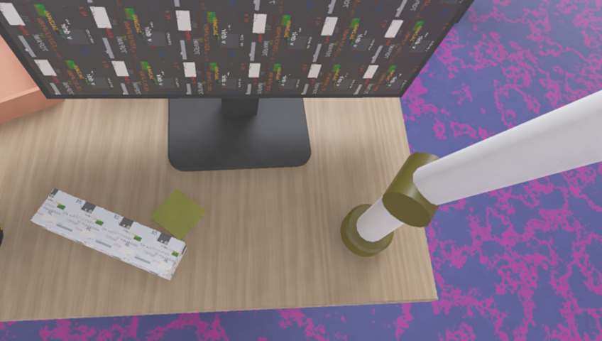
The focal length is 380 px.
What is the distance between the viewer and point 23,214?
0.505m

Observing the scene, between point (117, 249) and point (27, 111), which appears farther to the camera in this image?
point (27, 111)

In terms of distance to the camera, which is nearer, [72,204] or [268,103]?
[72,204]

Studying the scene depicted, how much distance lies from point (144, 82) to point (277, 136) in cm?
21.1

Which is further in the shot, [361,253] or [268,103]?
[268,103]

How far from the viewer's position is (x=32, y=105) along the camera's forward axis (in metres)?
0.553

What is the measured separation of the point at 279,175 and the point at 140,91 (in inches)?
9.07

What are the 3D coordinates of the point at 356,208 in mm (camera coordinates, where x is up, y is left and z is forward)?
(-56, -81, 558)

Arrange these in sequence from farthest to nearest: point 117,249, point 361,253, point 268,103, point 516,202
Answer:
1. point 516,202
2. point 268,103
3. point 361,253
4. point 117,249

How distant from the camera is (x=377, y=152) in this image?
2.115ft

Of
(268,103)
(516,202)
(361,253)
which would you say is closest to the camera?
(361,253)

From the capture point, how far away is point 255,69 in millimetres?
498

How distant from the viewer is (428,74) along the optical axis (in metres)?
1.917

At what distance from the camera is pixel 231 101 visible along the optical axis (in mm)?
573

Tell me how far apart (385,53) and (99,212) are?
1.394 feet

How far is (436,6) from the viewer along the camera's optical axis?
437mm

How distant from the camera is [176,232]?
20.70 inches

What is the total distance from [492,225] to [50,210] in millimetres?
1623

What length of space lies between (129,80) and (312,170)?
290mm

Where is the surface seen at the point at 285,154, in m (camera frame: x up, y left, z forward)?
(0.025, 0.025, 0.600)

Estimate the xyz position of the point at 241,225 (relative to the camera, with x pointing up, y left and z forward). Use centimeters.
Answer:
(-8.0, 8.7, 55.2)

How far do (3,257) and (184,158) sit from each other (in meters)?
0.253

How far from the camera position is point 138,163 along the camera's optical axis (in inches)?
22.12
